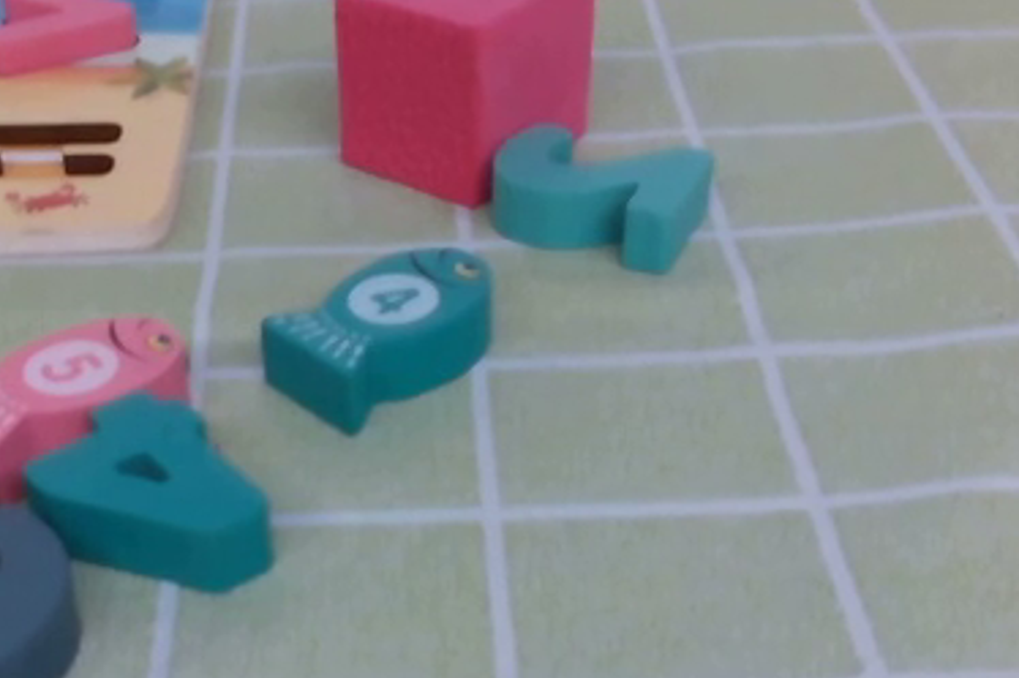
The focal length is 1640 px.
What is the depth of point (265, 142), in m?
0.413
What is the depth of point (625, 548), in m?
0.300
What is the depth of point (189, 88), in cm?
42.2
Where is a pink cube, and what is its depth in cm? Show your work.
Position in the image: (461, 34)
Edge pixels: (339, 70), (589, 70)
Apparent size = 589 - 339 = 250 px
Physical size ≈ 5.9 cm
Distance from the camera = focal length · physical size / apparent size = 1640 · 5.9 / 250 = 38.7 cm
